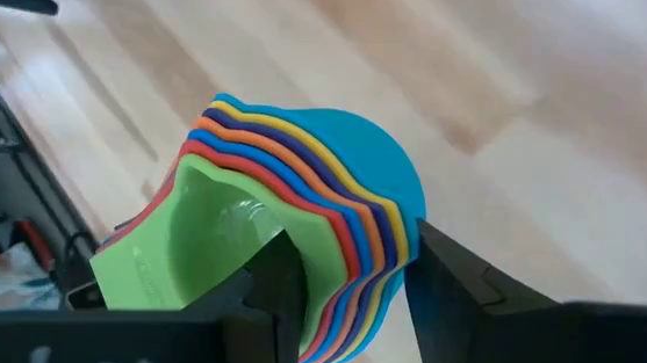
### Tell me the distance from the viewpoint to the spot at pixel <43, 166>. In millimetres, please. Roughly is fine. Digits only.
409

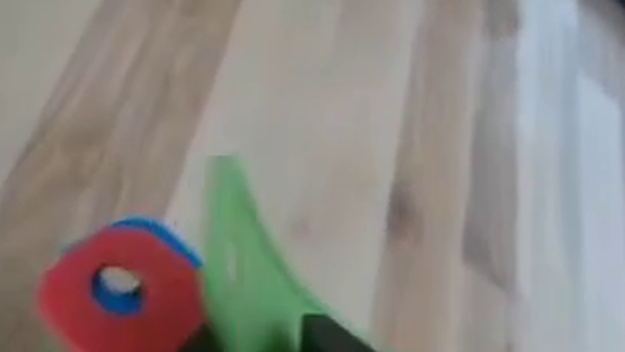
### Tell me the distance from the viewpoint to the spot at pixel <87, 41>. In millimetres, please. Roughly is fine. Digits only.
206

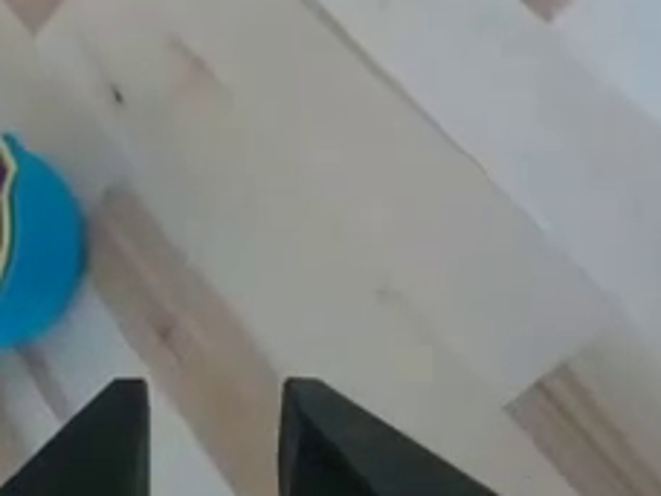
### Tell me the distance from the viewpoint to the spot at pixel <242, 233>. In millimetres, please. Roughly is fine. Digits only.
337

